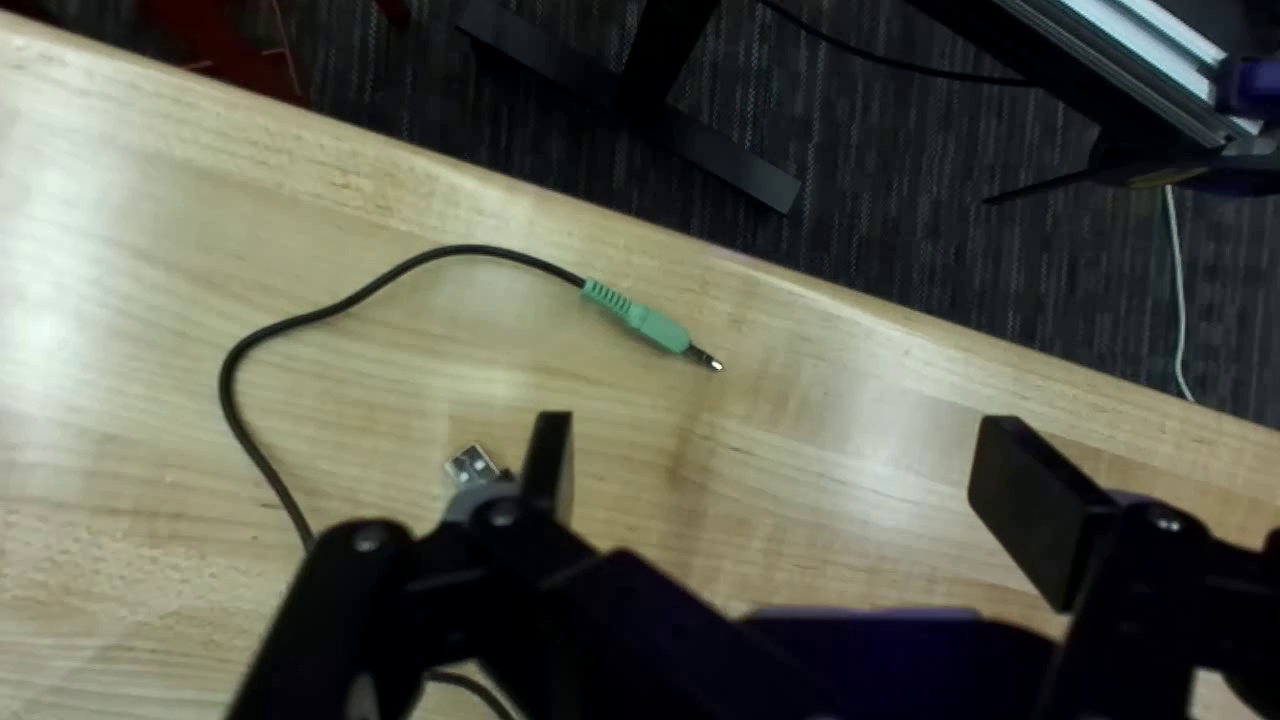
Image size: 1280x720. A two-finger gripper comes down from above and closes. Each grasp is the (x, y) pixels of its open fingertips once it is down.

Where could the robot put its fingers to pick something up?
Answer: [[505, 306], [512, 213]]

